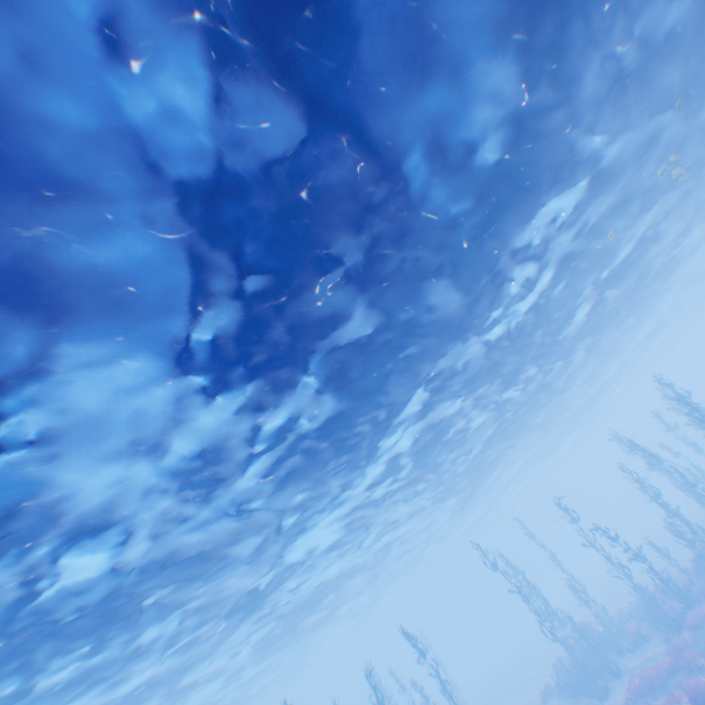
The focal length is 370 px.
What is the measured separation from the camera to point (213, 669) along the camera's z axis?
975 inches

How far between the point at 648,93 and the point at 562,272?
20.6ft

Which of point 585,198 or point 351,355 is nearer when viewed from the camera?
point 351,355

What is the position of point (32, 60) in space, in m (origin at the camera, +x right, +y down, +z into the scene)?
(-3.53, -3.22, 4.05)

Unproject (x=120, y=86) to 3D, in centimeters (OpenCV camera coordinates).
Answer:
(-288, -330, 459)

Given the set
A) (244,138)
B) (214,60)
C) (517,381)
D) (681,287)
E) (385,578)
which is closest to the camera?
(214,60)

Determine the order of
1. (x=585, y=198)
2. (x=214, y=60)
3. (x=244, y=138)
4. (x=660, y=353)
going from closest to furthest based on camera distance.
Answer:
(x=214, y=60)
(x=244, y=138)
(x=585, y=198)
(x=660, y=353)

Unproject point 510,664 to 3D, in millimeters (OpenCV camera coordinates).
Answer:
(15995, 31541, 37934)

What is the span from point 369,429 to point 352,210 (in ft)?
30.7

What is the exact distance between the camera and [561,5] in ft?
24.5

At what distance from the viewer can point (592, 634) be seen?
22891 millimetres

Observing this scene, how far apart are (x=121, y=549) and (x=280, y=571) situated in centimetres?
1123

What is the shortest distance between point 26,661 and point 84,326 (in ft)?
41.7

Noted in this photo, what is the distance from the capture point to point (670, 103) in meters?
12.1

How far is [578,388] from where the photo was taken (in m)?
34.2

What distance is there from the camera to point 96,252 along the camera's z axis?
5564mm

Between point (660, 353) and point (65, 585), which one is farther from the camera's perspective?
point (660, 353)

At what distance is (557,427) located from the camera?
1640 inches

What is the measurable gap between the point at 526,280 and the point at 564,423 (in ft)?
116

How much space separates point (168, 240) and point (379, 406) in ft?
32.0

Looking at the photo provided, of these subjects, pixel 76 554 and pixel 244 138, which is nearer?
pixel 244 138

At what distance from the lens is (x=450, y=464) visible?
25.5 m

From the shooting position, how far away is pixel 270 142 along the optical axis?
19.7 feet
